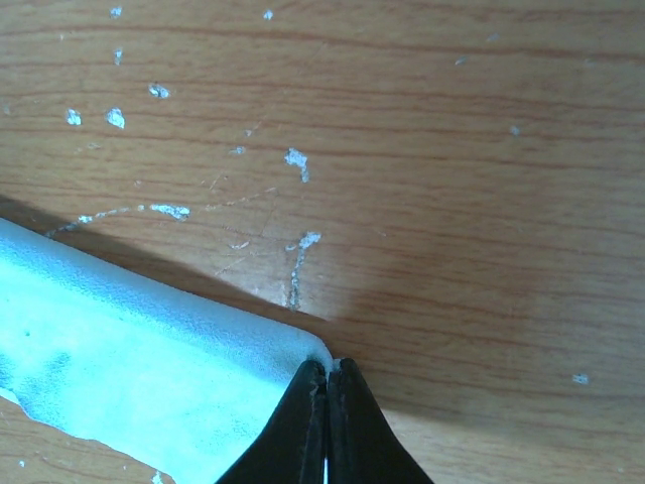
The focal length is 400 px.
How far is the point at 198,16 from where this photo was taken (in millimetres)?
80

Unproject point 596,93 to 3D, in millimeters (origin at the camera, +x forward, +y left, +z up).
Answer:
(67, -47, 25)

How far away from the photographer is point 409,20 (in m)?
0.071

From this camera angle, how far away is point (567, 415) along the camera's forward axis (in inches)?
3.33

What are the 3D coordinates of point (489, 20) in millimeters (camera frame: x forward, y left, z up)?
(68, -29, 38)

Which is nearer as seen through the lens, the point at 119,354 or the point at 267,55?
the point at 267,55

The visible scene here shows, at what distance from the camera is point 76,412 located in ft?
0.390

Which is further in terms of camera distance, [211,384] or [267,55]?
[211,384]

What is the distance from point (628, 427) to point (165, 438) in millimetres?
117

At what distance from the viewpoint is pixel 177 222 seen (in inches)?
3.76

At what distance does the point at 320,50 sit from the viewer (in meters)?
0.076

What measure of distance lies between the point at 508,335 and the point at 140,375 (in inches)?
3.80

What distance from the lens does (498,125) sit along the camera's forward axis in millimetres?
72

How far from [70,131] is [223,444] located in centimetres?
9.1

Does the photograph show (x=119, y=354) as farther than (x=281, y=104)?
Yes

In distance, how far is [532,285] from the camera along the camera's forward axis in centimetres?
7.9

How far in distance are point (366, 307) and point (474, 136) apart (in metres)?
0.042

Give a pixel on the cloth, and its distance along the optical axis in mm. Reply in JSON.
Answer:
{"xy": [152, 353], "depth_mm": 106}
